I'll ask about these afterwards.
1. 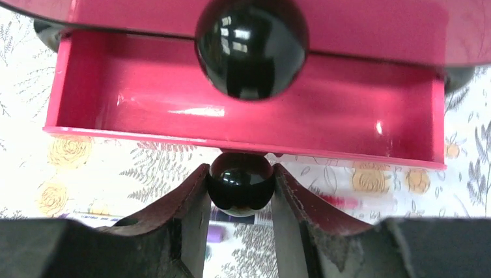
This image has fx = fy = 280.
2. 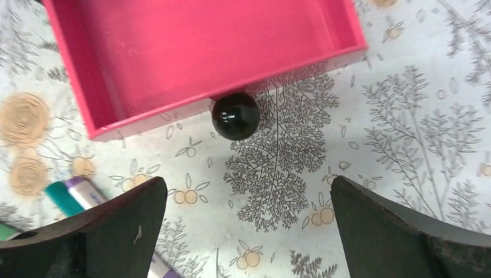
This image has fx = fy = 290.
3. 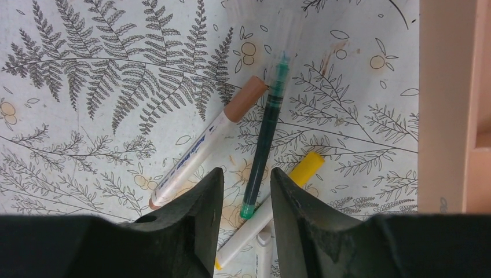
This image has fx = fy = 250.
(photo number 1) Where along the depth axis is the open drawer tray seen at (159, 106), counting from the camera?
15.1 cm.

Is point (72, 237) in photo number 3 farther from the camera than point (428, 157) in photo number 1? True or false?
False.

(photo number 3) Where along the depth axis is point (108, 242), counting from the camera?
3.5 cm.

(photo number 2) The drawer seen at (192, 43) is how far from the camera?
20.5 cm.

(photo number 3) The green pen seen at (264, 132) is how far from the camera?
16.3 cm.

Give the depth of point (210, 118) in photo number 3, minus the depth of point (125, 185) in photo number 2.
-3.5 cm.

